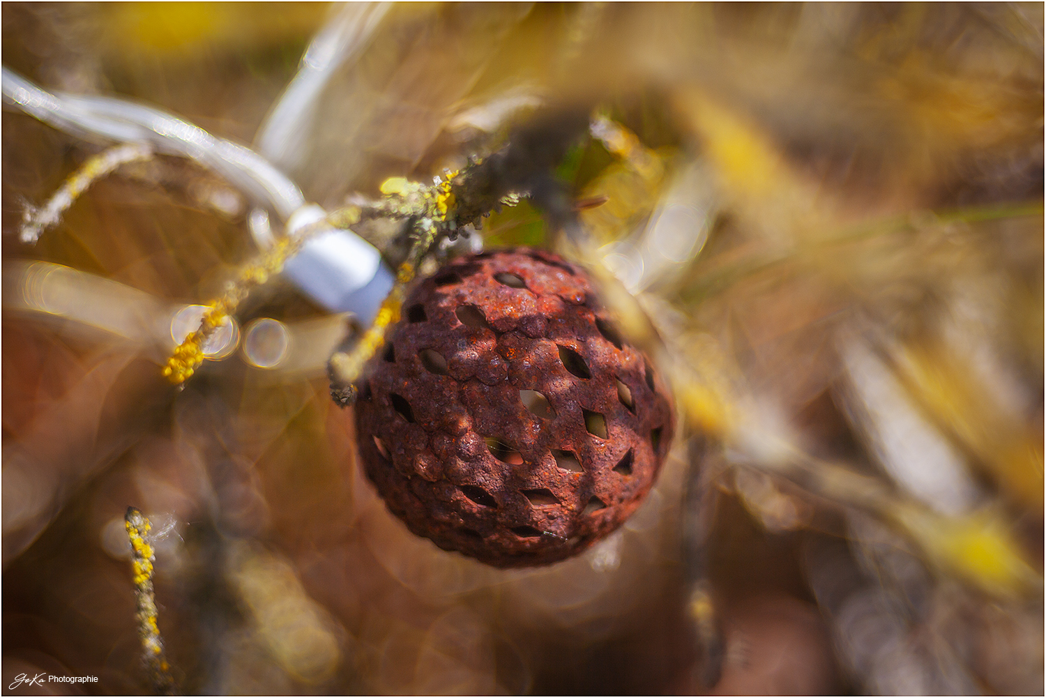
Is the perforated metal sphere more than 6.2 cm wide, edge to edge?
Answer:
No.
Longest visible extent of the twig at x=79, y=187? (in centimetres)
Answer:
Roughly 2.3 cm.
Camera-to-twig at x=79, y=187 range? (in centimetres)
Answer:
Roughly 9.3 cm.
